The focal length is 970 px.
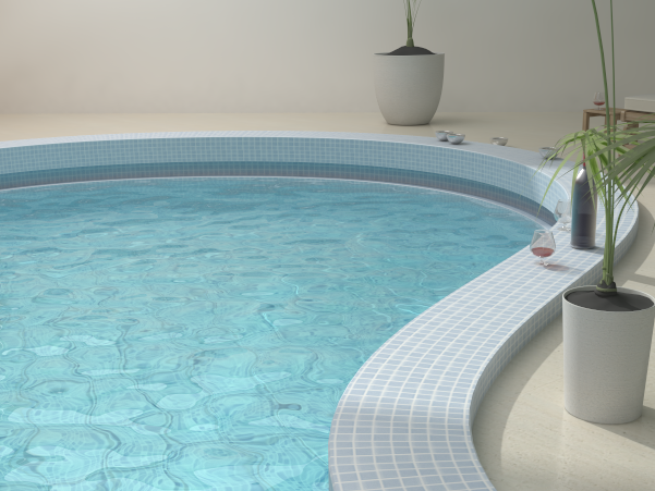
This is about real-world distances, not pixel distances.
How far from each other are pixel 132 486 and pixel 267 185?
4.80m

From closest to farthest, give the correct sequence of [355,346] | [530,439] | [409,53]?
[530,439]
[355,346]
[409,53]

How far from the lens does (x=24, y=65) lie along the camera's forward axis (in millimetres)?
10299

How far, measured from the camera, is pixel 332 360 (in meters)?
3.83

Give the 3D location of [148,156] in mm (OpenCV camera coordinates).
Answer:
(-1450, -725, 7818)

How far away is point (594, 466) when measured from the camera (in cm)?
240

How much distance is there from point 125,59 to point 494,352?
8.02 m

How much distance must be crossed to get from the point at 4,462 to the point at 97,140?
16.4 feet

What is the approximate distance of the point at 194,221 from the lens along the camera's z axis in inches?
248

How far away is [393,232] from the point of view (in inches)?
234

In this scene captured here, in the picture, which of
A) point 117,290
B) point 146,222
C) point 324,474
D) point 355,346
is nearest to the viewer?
point 324,474

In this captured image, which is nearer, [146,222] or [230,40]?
[146,222]

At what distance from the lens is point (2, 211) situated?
6.70 m

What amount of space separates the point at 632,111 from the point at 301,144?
8.27ft

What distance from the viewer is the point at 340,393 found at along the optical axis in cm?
351

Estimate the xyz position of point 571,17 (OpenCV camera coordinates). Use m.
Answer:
(2.41, -2.25, 9.57)

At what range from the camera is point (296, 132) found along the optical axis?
26.2 ft

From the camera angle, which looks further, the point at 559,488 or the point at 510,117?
the point at 510,117

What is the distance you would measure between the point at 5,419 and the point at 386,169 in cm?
470

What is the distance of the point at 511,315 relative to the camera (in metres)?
3.29

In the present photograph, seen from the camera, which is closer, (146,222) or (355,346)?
(355,346)

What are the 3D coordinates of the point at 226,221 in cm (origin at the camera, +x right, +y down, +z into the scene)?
(-66, -16, 630)

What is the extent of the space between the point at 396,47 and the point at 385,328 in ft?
20.1
